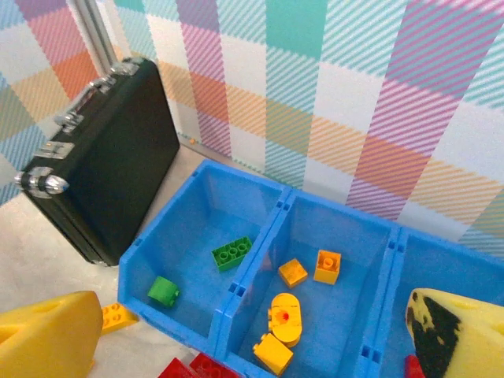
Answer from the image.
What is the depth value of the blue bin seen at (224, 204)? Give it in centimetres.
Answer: 54.6 centimetres
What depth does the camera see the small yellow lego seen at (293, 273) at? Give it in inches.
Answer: 18.1 inches
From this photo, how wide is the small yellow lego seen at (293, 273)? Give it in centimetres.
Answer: 3.4 centimetres
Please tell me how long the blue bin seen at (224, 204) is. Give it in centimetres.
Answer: 24.8 centimetres
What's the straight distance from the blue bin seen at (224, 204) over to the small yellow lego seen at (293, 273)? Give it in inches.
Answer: 6.7 inches
